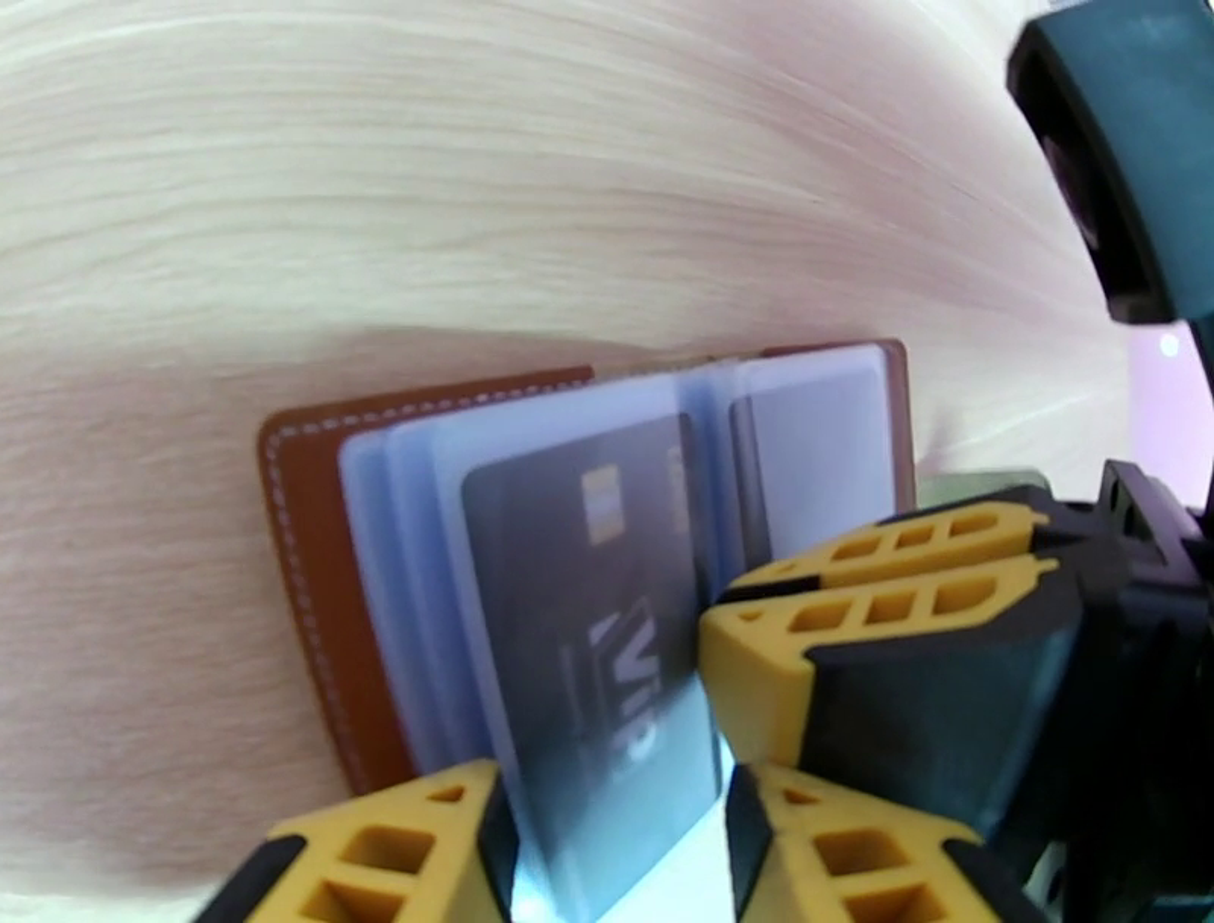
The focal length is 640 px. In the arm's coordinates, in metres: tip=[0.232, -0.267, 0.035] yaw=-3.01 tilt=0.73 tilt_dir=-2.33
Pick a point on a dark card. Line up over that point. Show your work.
Dark card: pixel (592, 607)
Where the gripper would land: (595, 766)
Offset right in the picture ≈ 0.001 m
Offset up in the picture ≈ 0.028 m
Picture right, in the arm's axes = (cos(yaw), sin(yaw)) = (cos(-3.01), sin(-3.01)) = (-0.991, -0.131)
Picture up, in the arm's axes = (-sin(yaw), cos(yaw)) = (0.131, -0.991)
Move = offset right × picture right + offset up × picture up = 0.001 × (-0.991, -0.131) + 0.028 × (0.131, -0.991) = (0.003, -0.028) m
Target = tip + move = (0.232, -0.267) + (0.003, -0.028) = (0.235, -0.295) m
Distance to move = √(0.003² + (-0.028)²) = 0.028 m
Lined up already (within 0.02 m)? 0.028 ≥ 0.02, so no
